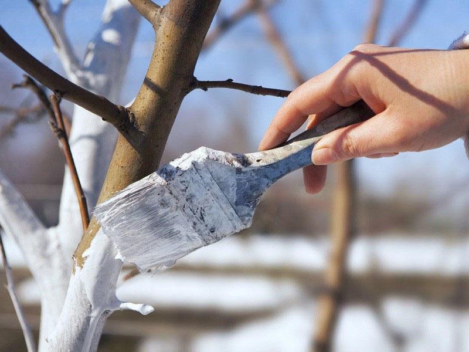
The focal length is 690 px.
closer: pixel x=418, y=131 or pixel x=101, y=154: pixel x=418, y=131
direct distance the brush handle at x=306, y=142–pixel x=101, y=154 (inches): 10.8
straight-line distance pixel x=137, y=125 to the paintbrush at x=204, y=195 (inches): 2.5
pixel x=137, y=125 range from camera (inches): 17.5
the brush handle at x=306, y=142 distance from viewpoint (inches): 17.9
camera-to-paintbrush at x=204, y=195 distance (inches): 16.9
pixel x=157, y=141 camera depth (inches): 17.7
